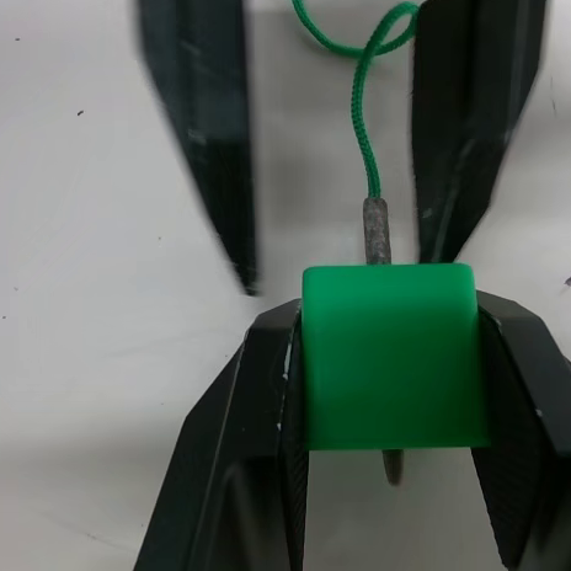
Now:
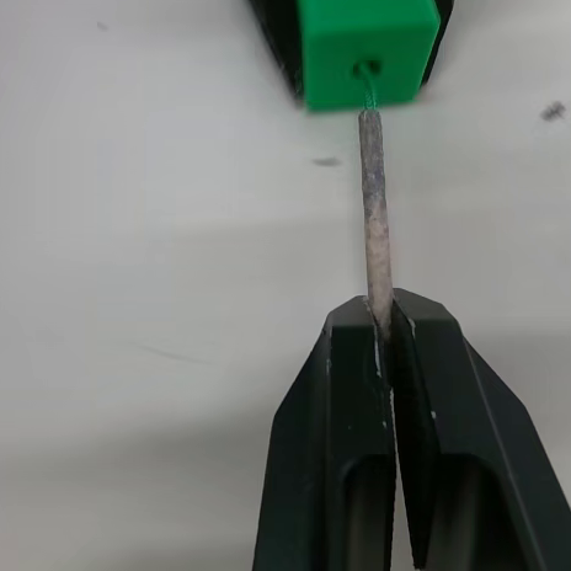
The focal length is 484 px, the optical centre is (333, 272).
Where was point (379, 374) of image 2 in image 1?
on the gripper
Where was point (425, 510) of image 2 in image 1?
on the gripper
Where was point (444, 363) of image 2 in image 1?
on the gripper
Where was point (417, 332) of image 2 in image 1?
on the gripper
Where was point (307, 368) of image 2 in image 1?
on the gripper
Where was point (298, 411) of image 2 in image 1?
on the gripper
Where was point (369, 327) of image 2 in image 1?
on the gripper
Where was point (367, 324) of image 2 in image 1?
on the gripper
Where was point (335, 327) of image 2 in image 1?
on the gripper
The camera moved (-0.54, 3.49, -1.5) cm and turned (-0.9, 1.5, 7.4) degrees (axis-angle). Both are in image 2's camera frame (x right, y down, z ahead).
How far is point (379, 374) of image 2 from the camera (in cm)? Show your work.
Same point in image 1: it moves with the camera, so can't triangulate
Depth by eye: about 6.8 cm
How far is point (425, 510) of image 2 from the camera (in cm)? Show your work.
Same point in image 1: it moves with the camera, so can't triangulate
Depth by eye: about 6.5 cm
